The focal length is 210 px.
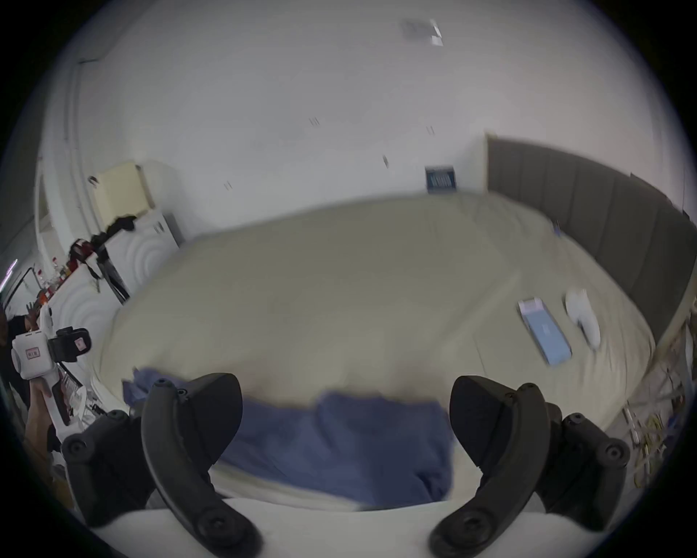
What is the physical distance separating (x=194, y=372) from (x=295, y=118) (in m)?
1.165

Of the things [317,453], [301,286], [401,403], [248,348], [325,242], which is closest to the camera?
[317,453]

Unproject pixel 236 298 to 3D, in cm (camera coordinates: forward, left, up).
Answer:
(48.4, 29.1, -4.8)

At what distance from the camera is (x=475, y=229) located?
0.540 metres

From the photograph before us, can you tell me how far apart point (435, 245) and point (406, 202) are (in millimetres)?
439

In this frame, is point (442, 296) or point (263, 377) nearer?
point (263, 377)

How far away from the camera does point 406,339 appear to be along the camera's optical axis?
308 mm

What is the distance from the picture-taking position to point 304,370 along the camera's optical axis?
0.292 meters

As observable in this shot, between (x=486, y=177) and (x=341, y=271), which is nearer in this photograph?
(x=341, y=271)

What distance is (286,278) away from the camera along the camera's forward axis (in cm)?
51.3

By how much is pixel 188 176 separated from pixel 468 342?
1685 millimetres

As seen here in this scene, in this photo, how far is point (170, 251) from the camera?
1.110 meters

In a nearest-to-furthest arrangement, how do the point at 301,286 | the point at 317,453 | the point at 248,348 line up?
the point at 317,453
the point at 248,348
the point at 301,286

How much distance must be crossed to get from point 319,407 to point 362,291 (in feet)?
0.799

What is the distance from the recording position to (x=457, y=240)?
1.676 feet

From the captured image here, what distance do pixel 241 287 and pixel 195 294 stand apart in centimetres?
20.3

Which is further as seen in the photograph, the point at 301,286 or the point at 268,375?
the point at 301,286

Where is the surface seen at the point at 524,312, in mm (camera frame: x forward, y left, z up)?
(284, -320, -60)

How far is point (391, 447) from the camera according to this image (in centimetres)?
17.6

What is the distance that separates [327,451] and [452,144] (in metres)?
1.295

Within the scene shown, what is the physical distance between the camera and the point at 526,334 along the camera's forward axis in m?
0.250

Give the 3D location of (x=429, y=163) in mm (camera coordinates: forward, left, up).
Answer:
(952, -437, 628)

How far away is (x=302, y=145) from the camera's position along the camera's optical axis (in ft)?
3.083
